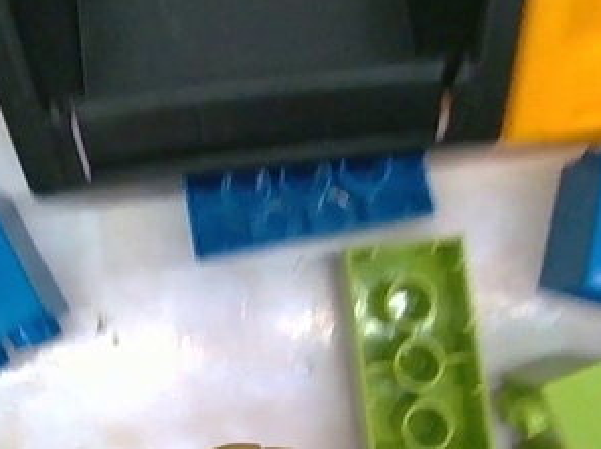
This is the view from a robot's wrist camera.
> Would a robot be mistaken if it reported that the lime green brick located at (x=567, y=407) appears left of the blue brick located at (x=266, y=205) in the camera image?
yes
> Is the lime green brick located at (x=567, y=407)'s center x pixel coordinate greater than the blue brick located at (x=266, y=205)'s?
yes
